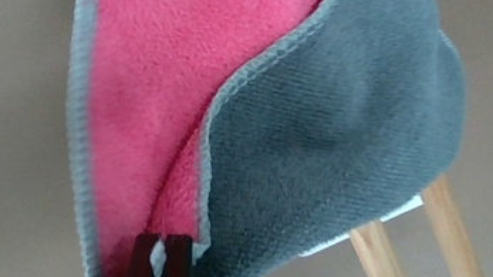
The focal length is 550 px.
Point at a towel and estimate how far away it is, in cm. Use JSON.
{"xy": [267, 88], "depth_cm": 18.3}
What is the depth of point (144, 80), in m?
0.18
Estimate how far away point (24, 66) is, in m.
0.32
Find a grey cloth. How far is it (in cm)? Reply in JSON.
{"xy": [333, 127], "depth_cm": 18.8}
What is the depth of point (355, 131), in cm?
19.1
